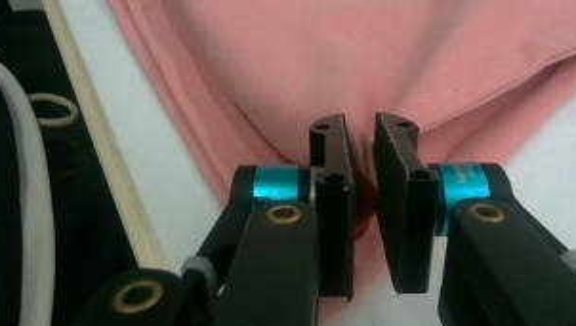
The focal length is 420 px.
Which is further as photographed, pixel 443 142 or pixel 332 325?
pixel 443 142

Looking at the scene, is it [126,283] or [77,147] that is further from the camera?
[77,147]

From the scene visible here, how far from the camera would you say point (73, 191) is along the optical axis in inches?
8.47

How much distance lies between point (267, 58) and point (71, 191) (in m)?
0.13

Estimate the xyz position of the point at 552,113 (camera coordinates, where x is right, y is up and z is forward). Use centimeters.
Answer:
(10.1, 1.9, 15.1)

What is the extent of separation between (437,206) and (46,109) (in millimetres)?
245

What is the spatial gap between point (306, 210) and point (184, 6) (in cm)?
13.3

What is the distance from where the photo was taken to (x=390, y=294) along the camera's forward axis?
0.11 meters

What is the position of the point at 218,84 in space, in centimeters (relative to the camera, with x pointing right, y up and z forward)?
(-2.6, 3.0, 15.9)

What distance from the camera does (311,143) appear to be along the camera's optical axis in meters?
0.10

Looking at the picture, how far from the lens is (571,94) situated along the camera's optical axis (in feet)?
0.51

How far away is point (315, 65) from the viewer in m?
0.15

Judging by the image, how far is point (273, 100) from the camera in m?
0.13

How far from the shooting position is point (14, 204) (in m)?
0.20

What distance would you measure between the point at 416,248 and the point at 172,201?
0.08m

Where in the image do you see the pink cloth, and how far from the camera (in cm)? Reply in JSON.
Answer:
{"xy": [344, 18], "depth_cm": 16.8}

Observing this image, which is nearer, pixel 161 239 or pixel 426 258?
pixel 426 258

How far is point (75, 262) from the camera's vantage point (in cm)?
19.5
